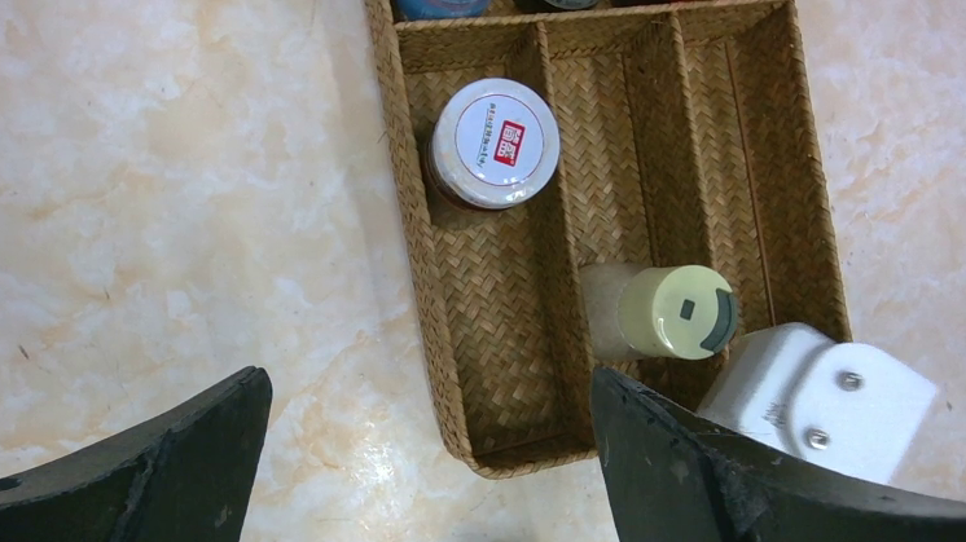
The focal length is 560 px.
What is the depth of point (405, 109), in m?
0.306
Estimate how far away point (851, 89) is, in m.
0.417
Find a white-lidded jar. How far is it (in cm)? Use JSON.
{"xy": [492, 151], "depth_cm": 26.9}
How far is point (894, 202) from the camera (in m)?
0.423
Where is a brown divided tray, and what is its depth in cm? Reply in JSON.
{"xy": [686, 185], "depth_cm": 34.3}
